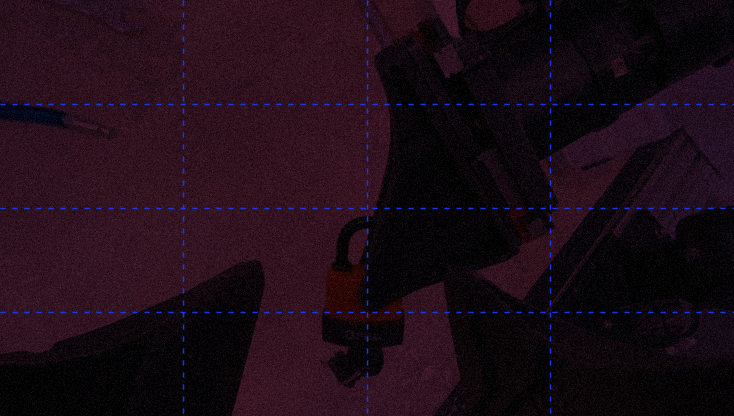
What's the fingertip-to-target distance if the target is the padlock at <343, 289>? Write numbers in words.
Fifty-one millimetres.

